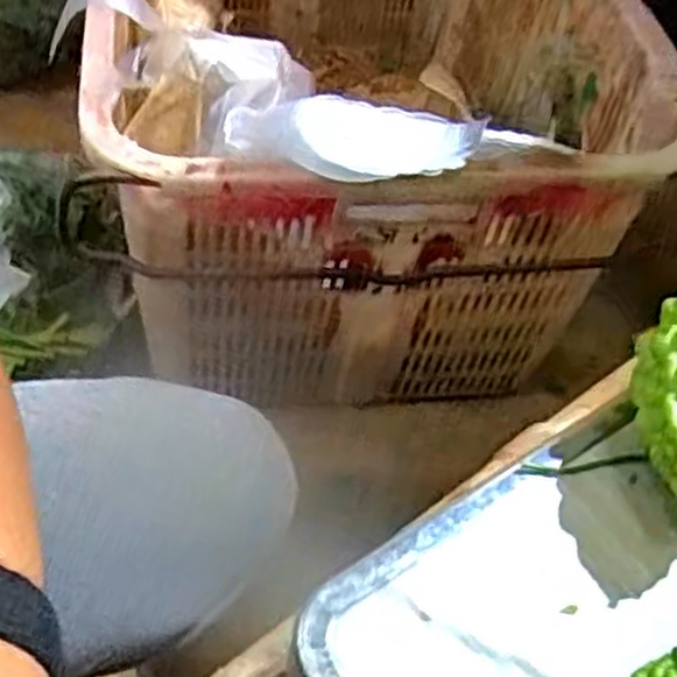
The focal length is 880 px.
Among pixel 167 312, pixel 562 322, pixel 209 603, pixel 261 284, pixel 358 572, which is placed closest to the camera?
pixel 358 572

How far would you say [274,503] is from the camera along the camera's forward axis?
50.0 centimetres

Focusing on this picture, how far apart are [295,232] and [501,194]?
0.506 ft

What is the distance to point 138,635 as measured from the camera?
49.3cm

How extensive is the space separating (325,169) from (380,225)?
5.26 inches

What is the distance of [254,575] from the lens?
498 millimetres

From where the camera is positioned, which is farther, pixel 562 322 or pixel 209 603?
pixel 562 322

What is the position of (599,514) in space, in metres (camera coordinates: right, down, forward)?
(0.104, 0.071, 0.365)

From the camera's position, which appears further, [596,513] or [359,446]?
[359,446]

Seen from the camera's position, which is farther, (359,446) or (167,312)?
(359,446)

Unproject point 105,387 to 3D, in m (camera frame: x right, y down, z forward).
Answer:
(-0.140, 0.029, 0.522)

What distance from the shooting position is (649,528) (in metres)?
0.362

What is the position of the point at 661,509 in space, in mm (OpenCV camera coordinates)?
(130, 69, 368)

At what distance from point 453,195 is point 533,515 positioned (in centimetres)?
33.6

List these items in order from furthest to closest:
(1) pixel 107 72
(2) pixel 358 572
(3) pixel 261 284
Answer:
1. (3) pixel 261 284
2. (1) pixel 107 72
3. (2) pixel 358 572

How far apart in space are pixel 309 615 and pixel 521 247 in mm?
467

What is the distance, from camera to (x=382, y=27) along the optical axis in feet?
4.016

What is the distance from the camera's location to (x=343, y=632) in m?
0.320

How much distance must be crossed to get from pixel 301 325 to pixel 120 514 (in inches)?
12.07

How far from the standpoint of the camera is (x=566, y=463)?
0.378 meters

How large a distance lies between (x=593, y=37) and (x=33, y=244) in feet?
1.797

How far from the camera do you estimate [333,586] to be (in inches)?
12.81

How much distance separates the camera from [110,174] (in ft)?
1.965
